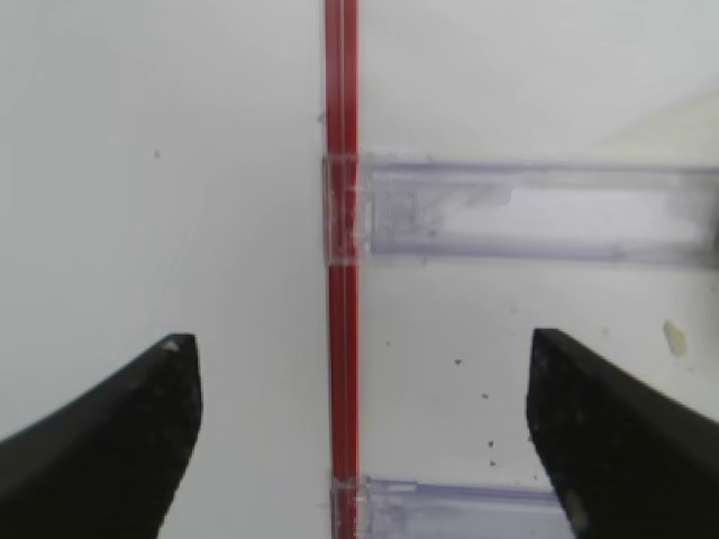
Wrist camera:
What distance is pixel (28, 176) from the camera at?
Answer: It's about 20.6 centimeters away.
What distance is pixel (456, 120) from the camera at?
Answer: It's about 18.3 centimeters away.
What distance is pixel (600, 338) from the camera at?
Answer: It's about 20.7 centimeters away.
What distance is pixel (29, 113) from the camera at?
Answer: It's about 19.7 centimeters away.
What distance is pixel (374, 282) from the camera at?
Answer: It's about 20.7 centimeters away.
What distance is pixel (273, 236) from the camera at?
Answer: It's about 20.4 centimeters away.
